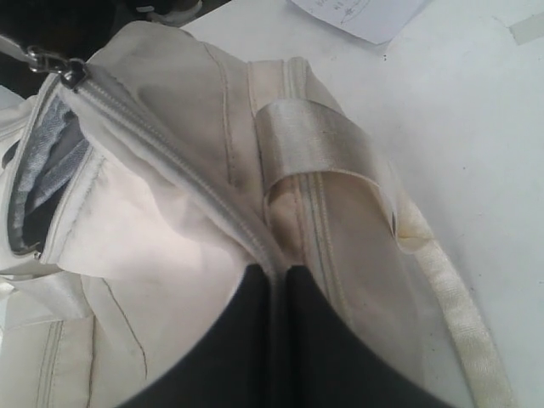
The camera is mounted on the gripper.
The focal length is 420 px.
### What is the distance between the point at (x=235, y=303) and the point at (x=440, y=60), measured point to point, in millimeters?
277

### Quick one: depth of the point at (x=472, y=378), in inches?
8.4

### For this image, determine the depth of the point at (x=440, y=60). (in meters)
0.307

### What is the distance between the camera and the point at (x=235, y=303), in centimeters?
9.3

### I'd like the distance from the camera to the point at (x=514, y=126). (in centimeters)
25.9

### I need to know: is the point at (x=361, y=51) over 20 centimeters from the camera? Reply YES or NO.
YES

